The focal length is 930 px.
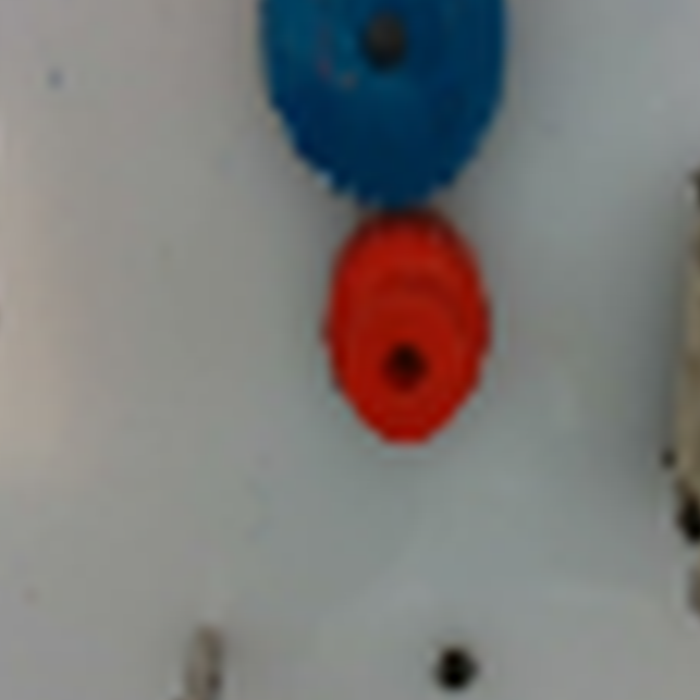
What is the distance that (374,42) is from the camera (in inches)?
11.38

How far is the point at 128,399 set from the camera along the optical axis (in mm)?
381

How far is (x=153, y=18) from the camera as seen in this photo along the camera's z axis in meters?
0.323

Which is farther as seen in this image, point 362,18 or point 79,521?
point 79,521

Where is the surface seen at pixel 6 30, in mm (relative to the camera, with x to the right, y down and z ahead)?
(-131, -119, 331)

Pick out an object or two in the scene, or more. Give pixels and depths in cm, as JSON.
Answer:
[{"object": "blue gear", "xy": [386, 18], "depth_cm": 28.5}, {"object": "red gear", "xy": [411, 337], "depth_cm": 31.6}]

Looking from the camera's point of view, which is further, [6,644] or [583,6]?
[6,644]

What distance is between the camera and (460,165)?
0.310 metres

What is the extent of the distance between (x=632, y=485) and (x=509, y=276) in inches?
4.02

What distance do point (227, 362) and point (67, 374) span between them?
71 millimetres

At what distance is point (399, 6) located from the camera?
283 millimetres

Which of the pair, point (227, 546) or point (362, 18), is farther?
point (227, 546)

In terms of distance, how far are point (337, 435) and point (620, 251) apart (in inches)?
5.15

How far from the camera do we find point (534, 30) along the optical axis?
300 mm

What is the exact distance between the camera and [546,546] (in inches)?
14.64

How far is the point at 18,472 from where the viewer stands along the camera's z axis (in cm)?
40.1

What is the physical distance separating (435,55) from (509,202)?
6.2 cm

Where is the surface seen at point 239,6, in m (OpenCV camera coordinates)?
(-0.040, -0.121, 0.316)
